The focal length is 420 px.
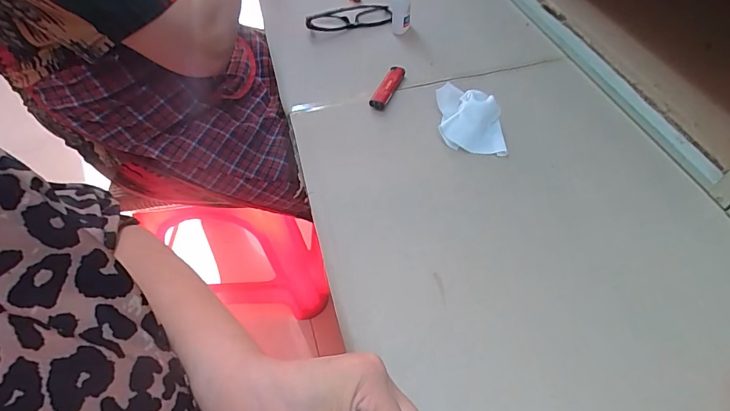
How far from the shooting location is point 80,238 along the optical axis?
0.211 m

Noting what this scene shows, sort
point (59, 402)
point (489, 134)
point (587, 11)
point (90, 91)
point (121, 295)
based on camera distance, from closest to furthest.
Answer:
point (59, 402) < point (121, 295) < point (489, 134) < point (90, 91) < point (587, 11)

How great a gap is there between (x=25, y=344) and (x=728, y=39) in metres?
0.865

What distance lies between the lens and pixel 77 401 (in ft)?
0.558

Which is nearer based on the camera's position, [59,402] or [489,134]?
[59,402]

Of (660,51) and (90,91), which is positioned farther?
(660,51)

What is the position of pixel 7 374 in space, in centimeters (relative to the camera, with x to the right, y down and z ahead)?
(-13.5, 6.4, 15.7)

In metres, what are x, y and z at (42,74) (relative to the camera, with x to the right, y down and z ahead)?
(-0.417, -0.169, 0.537)

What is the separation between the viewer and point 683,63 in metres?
0.648

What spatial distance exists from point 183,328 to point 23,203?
0.333 ft

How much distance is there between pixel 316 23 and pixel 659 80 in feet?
1.402

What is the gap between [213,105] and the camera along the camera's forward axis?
643 millimetres

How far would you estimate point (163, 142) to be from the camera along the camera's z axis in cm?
61.7

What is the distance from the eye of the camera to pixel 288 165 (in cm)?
66.2

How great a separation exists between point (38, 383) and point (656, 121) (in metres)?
0.537

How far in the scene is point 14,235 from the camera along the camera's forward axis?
0.626ft

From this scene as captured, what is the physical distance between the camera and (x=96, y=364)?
18.4 centimetres

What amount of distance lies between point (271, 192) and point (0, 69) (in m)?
0.388

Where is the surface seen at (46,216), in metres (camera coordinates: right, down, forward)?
(-0.154, 0.005, 0.201)

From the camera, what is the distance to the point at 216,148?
0.628 meters

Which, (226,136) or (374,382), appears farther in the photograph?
(226,136)

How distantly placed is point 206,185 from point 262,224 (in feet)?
0.811

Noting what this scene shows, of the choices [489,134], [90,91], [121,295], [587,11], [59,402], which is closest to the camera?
[59,402]
